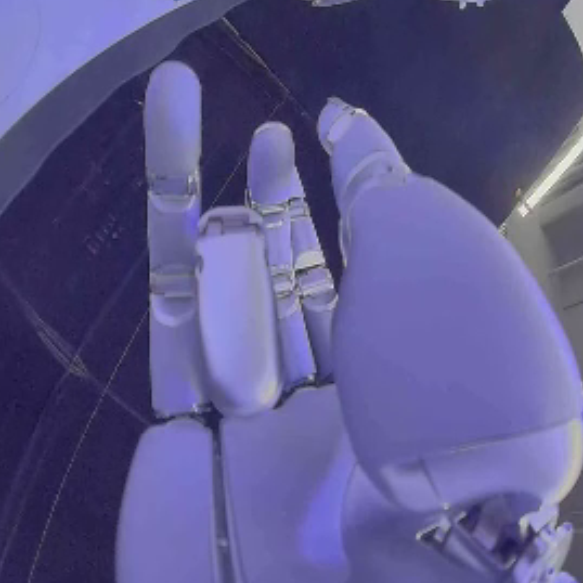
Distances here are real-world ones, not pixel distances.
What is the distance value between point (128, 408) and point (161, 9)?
65.2 centimetres

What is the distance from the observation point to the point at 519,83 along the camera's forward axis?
661mm

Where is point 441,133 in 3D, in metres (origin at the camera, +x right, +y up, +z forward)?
(0.501, 0.424, 0.835)

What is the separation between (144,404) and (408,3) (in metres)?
1.120

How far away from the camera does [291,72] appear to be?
835 millimetres

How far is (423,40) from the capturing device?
0.684m

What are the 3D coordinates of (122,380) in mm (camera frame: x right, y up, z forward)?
(-392, -175, 642)

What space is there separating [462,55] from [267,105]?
0.651 metres

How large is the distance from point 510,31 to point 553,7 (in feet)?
0.660

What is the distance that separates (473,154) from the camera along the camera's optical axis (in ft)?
2.770

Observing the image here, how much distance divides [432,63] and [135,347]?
1.051 metres

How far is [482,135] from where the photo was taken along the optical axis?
0.797 meters

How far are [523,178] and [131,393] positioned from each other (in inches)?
53.63

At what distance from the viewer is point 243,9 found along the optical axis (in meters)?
0.757

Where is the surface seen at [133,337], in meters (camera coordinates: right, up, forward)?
(-0.366, -0.096, 0.654)

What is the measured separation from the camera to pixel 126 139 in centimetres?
66.4

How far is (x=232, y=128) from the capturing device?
0.779 m

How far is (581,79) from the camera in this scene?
56.8 cm
